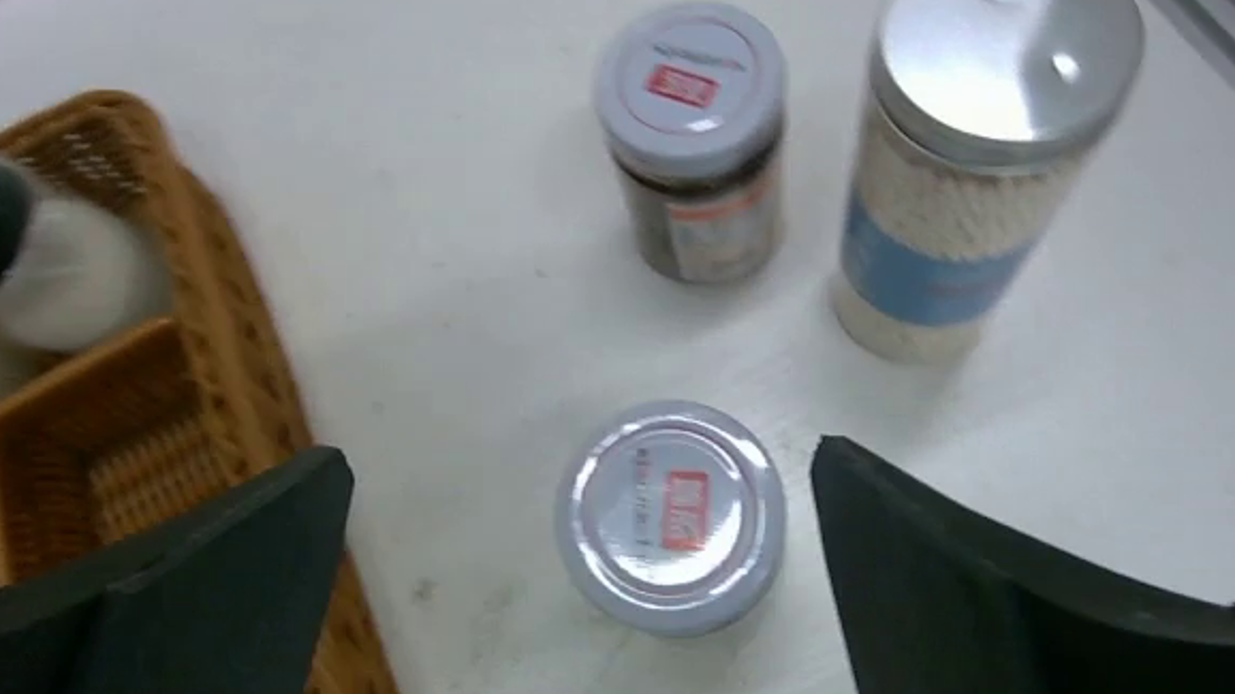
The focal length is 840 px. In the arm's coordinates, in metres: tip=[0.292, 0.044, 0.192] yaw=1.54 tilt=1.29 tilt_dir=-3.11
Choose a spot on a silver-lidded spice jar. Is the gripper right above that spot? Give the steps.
Silver-lidded spice jar: at (1009, 48)
Going straight down, the gripper lands at: (651, 539)
Gap right in the image ≈ 0.095 m
Gap up in the image ≈ 0.095 m
Image right, in the arm's axes = (cos(yaw), sin(yaw)) = (cos(1.54), sin(1.54)) = (0.031, 1.000)
Image up, in the arm's axes = (-sin(yaw), cos(yaw)) = (-1.000, 0.031)
Move = gap right · image right + gap up · image up = 0.095 · (0.031, 1.000) + 0.095 · (-1.000, 0.031) = (-0.092, 0.098) m
Target = tip + move = (0.292, 0.044) + (-0.092, 0.098) = (0.200, 0.142) m
Length of the move = √((-0.092)² + 0.098²) = 0.134 m
Lined up (within 0.02 m)? 0.134 ≥ 0.02, so no
